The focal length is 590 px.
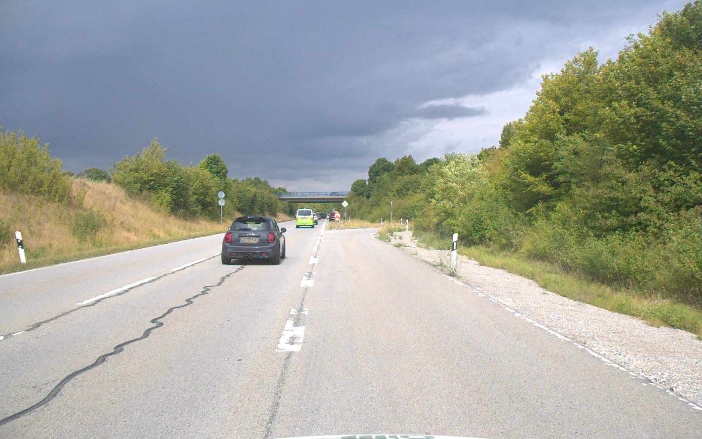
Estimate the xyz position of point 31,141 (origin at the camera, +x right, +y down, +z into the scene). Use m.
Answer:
(-17.46, -3.79, 31.70)

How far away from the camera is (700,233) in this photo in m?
11.0

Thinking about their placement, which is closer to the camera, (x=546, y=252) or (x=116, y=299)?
(x=116, y=299)

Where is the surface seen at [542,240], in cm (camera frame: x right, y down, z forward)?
(596, 74, 1896)

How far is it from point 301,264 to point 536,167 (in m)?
11.3

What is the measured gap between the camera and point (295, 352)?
21.0ft

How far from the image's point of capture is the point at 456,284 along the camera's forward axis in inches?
494

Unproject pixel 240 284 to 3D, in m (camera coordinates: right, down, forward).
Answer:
(-2.44, 1.37, 12.44)

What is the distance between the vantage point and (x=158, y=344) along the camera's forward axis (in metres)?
6.79

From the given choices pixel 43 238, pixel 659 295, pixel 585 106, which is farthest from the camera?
pixel 43 238

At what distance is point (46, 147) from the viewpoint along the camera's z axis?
31843mm

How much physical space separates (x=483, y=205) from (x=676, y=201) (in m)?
12.6

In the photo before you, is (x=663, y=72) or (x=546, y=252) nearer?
(x=663, y=72)

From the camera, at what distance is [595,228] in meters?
16.6

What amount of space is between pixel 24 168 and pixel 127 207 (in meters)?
12.9

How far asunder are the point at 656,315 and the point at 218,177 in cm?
7110

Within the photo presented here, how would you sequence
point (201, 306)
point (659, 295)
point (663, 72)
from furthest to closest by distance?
point (663, 72)
point (659, 295)
point (201, 306)

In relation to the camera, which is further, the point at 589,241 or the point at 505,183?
the point at 505,183

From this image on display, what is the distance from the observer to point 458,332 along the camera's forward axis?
755cm

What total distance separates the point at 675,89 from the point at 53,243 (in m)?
23.2

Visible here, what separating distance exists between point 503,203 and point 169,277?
56.3 ft

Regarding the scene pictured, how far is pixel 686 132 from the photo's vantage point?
47.1ft

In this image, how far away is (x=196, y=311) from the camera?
354 inches
